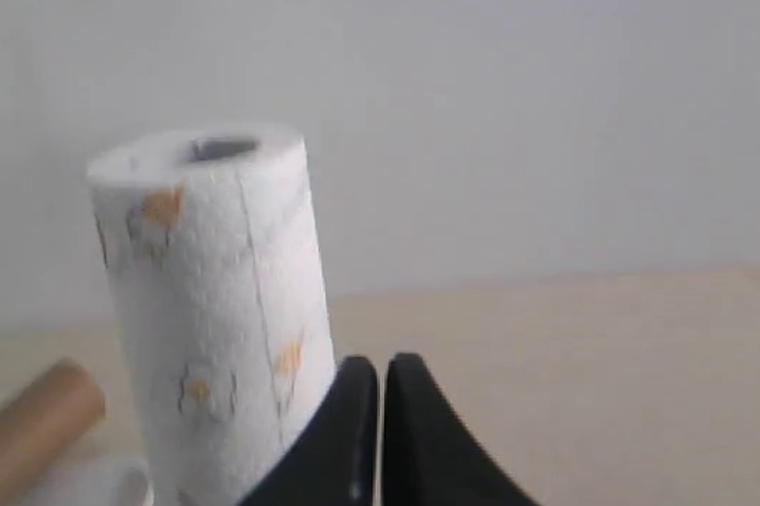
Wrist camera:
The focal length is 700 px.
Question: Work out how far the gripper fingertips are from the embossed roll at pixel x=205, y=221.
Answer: About 137 millimetres.

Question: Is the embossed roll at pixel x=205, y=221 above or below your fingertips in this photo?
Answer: Above.

